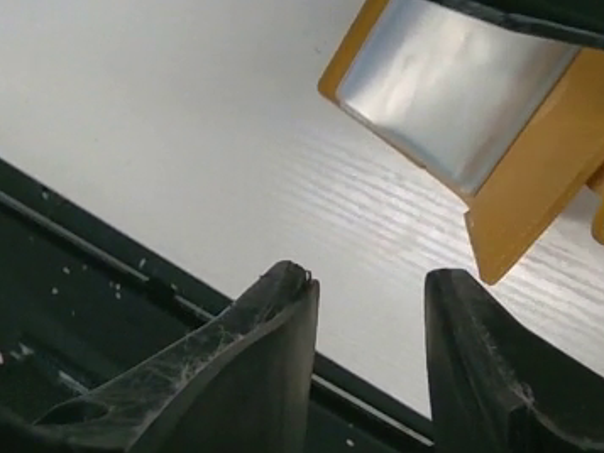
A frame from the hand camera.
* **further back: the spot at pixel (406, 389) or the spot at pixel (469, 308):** The spot at pixel (406, 389).
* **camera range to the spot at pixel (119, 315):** 390mm.
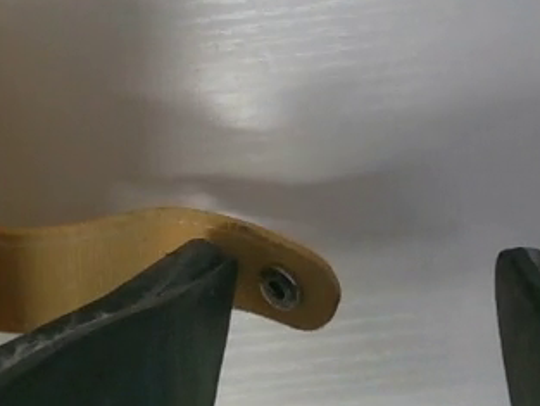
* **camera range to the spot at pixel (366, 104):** 166mm.
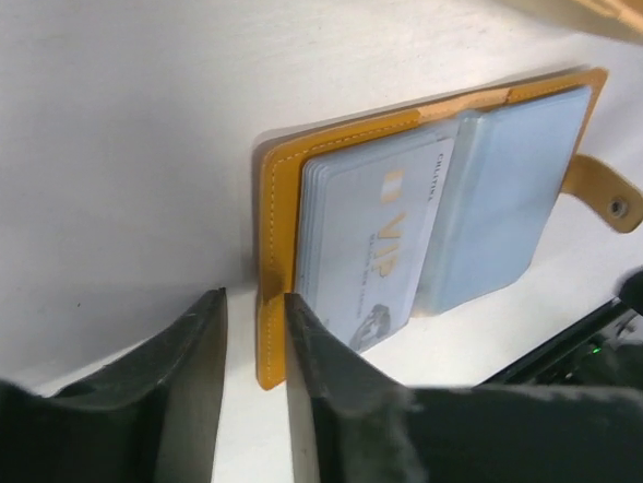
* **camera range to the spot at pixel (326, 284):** 161mm.
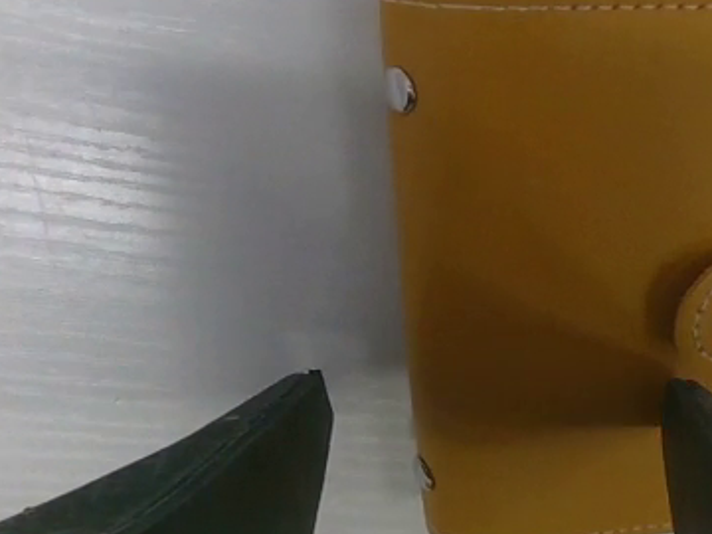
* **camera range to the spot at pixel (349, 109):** 139mm.
